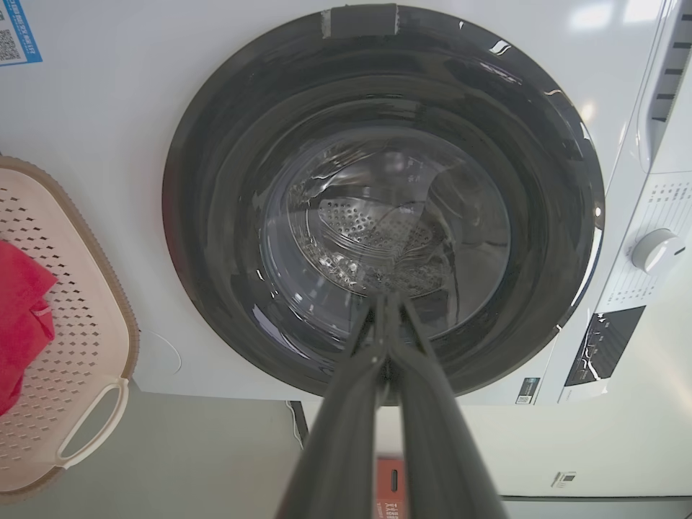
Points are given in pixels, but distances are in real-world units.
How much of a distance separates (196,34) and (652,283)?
0.666m

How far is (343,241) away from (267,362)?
214 millimetres

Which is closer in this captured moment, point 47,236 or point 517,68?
point 517,68

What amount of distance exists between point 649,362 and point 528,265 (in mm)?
475

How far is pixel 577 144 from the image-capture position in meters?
0.353

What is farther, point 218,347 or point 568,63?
point 218,347

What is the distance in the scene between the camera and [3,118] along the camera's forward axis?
1.507 ft

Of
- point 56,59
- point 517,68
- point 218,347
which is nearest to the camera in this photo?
point 517,68

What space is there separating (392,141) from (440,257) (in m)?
0.171

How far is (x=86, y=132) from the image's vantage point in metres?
0.453

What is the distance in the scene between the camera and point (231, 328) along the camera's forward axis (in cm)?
52.2

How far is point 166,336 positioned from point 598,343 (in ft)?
2.327

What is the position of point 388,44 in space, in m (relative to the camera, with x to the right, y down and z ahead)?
(0.041, -0.206, 0.343)

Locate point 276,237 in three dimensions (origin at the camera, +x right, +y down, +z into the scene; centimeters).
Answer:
(-9.1, -2.9, 49.2)

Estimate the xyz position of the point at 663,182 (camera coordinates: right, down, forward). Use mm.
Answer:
(391, -98, 389)

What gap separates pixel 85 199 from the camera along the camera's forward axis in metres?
0.498

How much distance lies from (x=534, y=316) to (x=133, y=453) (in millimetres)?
782

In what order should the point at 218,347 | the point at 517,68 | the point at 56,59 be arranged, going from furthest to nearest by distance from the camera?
1. the point at 218,347
2. the point at 56,59
3. the point at 517,68

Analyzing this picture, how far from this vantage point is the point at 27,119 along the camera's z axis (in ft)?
1.496

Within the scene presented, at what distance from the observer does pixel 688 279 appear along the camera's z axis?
20.04 inches

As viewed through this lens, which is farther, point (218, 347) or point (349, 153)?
point (218, 347)

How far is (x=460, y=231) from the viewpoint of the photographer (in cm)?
45.9

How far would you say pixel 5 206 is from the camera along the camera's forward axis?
41.9 centimetres
